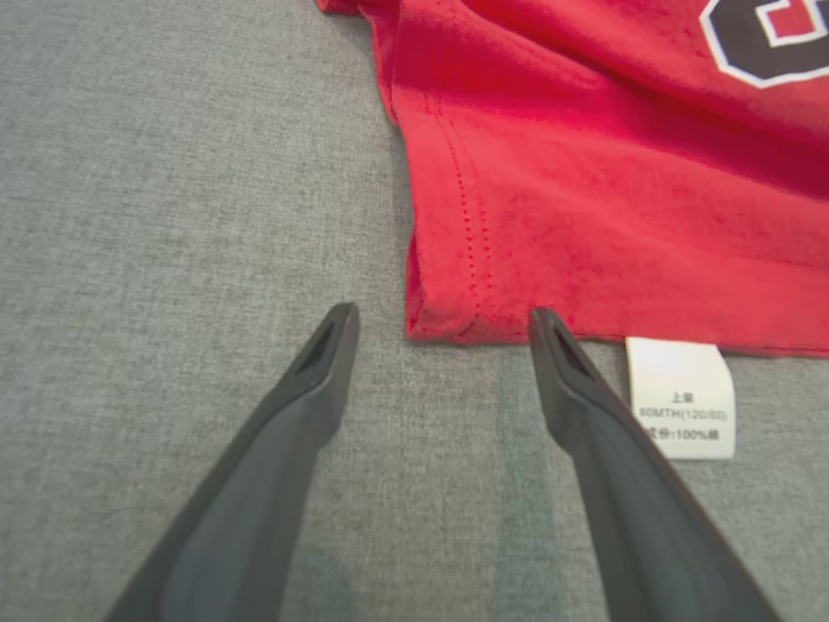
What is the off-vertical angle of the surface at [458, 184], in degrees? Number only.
87
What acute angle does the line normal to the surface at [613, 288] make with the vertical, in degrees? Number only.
19
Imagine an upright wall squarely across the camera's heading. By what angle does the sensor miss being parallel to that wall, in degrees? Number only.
65
